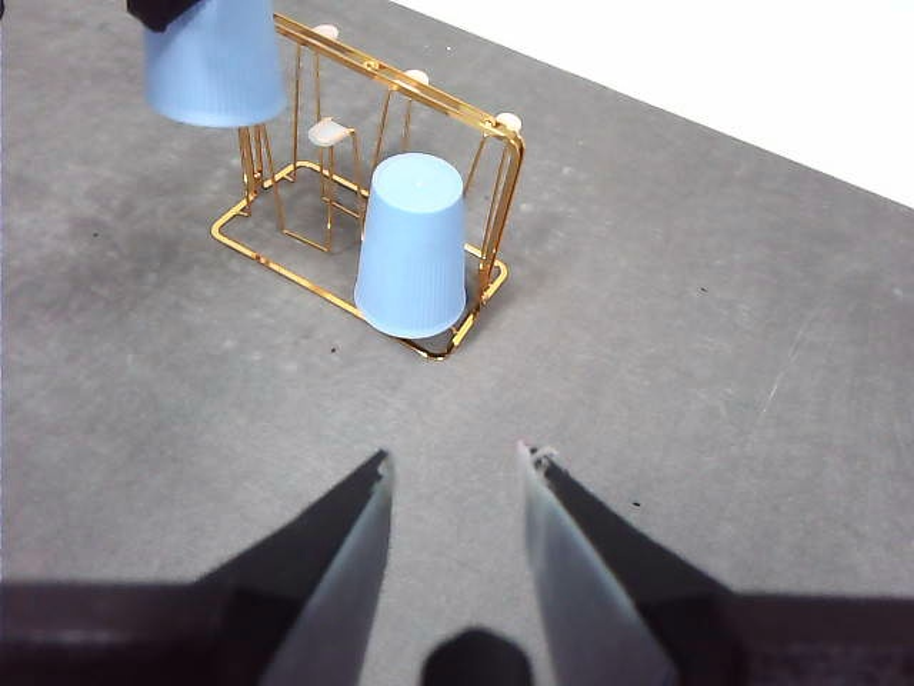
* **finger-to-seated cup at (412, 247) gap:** 27.5 centimeters
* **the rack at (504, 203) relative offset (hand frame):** Right by 2.6 centimeters / up by 0.1 centimeters / forward by 32.6 centimeters
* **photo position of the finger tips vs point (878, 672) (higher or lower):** Higher
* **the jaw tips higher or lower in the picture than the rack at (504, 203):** Lower
